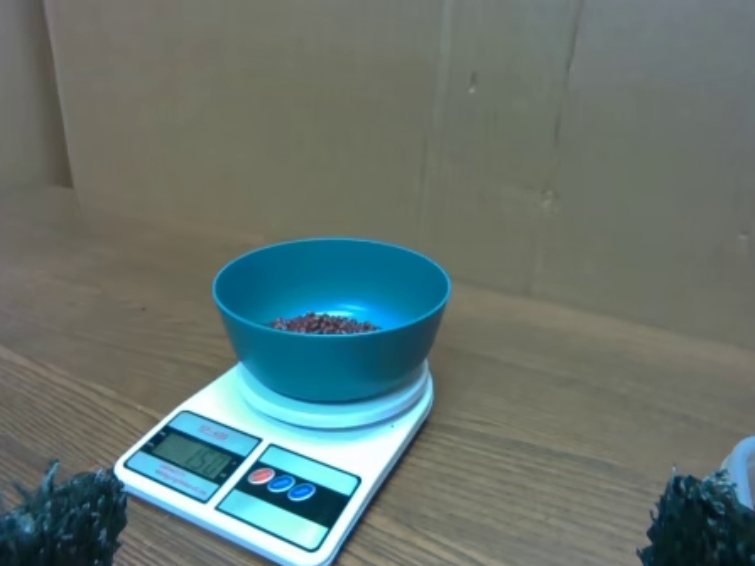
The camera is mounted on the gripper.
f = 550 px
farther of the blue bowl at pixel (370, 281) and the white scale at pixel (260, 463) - the blue bowl
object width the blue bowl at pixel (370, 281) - 13.6 centimeters
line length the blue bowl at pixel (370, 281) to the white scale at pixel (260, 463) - 18.5 centimeters
